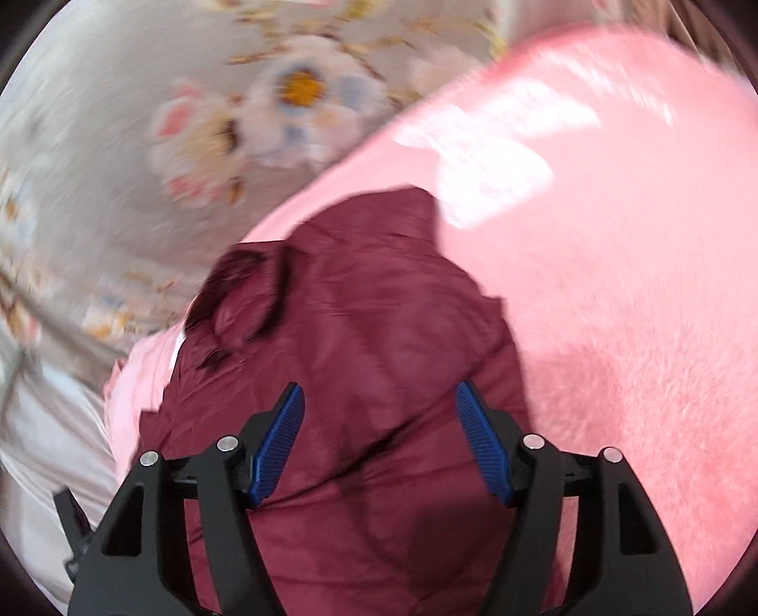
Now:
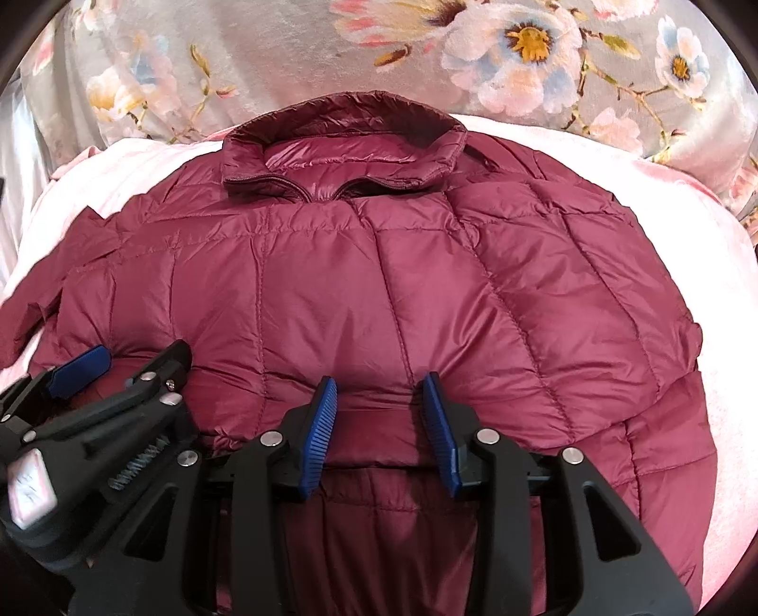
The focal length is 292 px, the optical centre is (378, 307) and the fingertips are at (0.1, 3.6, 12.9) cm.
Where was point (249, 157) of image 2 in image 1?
[203, 337]
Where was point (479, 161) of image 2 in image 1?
[303, 255]
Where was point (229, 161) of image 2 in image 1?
[193, 348]
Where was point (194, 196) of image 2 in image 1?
[191, 377]
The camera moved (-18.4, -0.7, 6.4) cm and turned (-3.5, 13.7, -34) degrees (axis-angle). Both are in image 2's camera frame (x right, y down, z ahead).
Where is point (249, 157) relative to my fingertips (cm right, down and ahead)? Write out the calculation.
Match in image 1: (203, 337)
Lens distortion: too large to triangulate
Depth by eye ≈ 23.6 cm
Right of the camera ≈ -12.5 cm
Down from the camera ≈ -14.5 cm
Offset = (right, down, depth) - fingertips = (-12.5, -14.5, 23.6) - (0.1, 3.6, 12.9) = (-12.6, -18.1, 10.7) cm
Would closing now pinch that exact spot? no
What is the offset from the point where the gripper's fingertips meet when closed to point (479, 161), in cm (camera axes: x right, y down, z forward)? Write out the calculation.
Match in image 1: (303, 255)
Lens distortion: too large to triangulate
Depth by eye ≈ 21.5 cm
Right of the camera ≈ 8.6 cm
Down from the camera ≈ -12.4 cm
Offset = (right, down, depth) - fingertips = (8.6, -12.4, 21.5) - (0.1, 3.6, 12.9) = (8.5, -16.0, 8.6) cm
Would closing now pinch that exact spot? no
